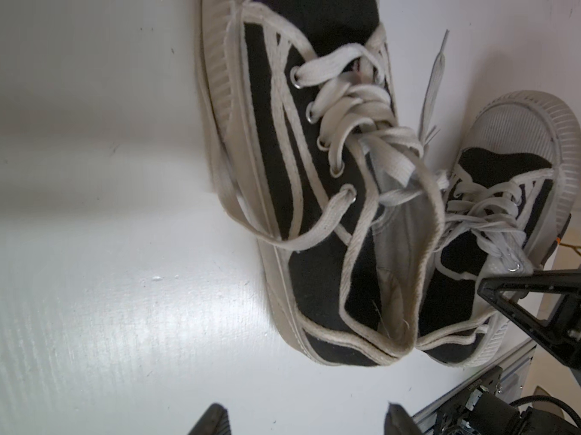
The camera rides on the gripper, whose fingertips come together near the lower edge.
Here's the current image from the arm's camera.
**To grab the shoe @ <520, 130>, do I steer left or right? Reply in plain English.**
My answer: right.

**How far does the hand have to reach forward to get level with the shoe @ <520, 130>? Reply in plain English.**
It's 20 cm.

